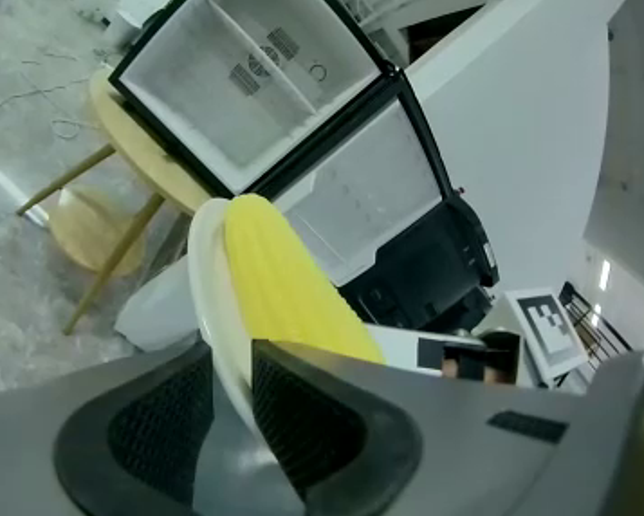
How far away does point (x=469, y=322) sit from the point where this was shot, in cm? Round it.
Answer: 167cm
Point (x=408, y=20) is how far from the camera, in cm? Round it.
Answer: 227cm
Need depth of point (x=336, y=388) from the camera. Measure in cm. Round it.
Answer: 8cm
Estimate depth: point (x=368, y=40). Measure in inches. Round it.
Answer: 19in
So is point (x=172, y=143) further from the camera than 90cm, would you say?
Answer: no
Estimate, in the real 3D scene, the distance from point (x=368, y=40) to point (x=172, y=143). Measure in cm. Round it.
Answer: 48cm
